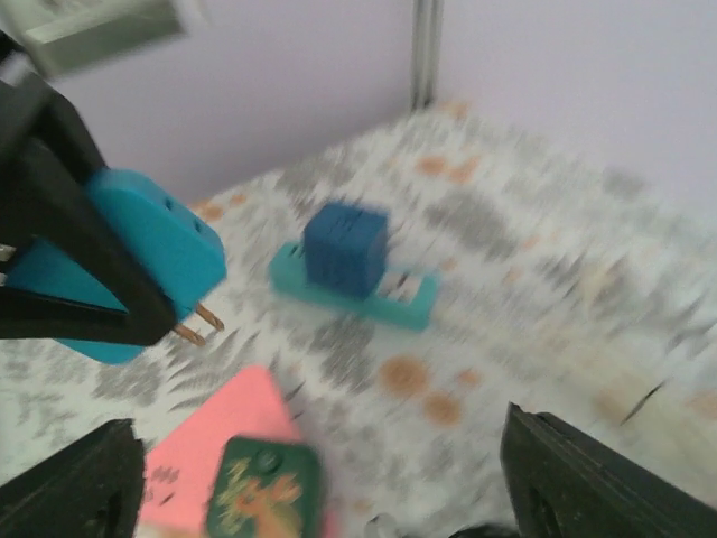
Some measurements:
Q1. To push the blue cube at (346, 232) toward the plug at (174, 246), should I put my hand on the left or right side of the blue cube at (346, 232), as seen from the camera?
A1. Right

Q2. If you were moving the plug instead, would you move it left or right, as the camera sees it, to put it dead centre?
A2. Right

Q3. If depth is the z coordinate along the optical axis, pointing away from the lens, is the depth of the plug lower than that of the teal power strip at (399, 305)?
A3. Yes

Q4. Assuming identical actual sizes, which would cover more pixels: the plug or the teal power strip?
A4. The plug

